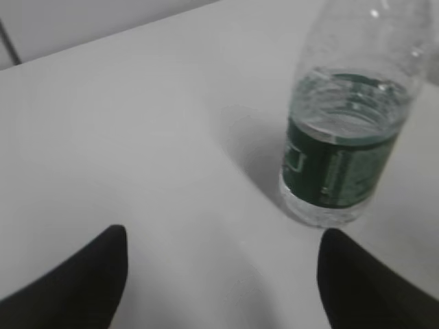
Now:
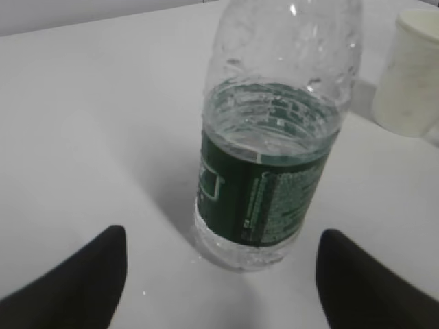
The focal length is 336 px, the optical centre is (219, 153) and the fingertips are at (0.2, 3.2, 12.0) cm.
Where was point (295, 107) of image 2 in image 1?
[371, 94]
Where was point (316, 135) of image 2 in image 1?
[389, 117]
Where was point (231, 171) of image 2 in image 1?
[312, 149]
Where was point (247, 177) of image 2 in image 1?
[326, 154]
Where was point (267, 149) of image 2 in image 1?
[343, 132]
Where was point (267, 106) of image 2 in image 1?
[345, 94]
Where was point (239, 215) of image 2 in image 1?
[318, 184]
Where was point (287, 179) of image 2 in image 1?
[360, 156]
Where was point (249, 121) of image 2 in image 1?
[329, 107]
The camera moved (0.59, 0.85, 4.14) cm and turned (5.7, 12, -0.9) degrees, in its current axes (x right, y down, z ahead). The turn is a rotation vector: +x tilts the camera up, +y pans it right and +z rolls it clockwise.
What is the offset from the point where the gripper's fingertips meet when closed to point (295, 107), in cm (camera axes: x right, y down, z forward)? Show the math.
In image 1: (371, 94)
Lens distortion: small
Corrected for the turn = (371, 94) rotated by (-5.7, -12, 0.9) degrees = (292, 133)
Parallax in y = 133 - 107 = 26 px
Pixels from centre = 133 - 153 = -20 px
Depth = (focal length × move down - pixels from centre × move ahead) / parallax = (336 × 0.85 - (-20) × 4.14) / 26 = (285.6 - (-82.8)) / 26 = 368.4 / 26 = 14.2 cm
Right of the camera = (x - centre x) × depth / focal length = (295 - 219) × 14.2 / 336 = 3.2 cm
Down from the camera = (y - centre y) × depth / focal length = (107 - 153) × 14.2 / 336 = -1.9 cm
From the fingertips = (right, down, depth) - fingertips = (3.2, -1.9, 14.2) - (0.2, 3.2, 12.0) = (3.0, -5.1, 2.2) cm
Is that point where the fingertips would close? no
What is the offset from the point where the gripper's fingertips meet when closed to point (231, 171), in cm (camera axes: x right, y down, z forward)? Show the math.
In image 1: (312, 149)
Lens distortion: small
Corrected for the turn = (312, 149) rotated by (-5.7, -12, 0.9) degrees = (239, 183)
Parallax in y = 183 - 171 = 12 px
Pixels from centre = 183 - 153 = 30 px
Depth = (focal length × move down - pixels from centre × move ahead) / parallax = (336 × 0.85 - 30 × 4.14) / 12 = (285.6 - 124.2) / 12 = 161.4 / 12 = 13.5 cm
Right of the camera = (x - centre x) × depth / focal length = (231 - 219) × 13.5 / 336 = 0.5 cm
Down from the camera = (y - centre y) × depth / focal length = (171 - 153) × 13.5 / 336 = 0.7 cm
From the fingertips = (right, down, depth) - fingertips = (0.5, 0.7, 13.5) - (0.2, 3.2, 12.0) = (0.3, -2.5, 1.5) cm
Is that point where the fingertips would close? no
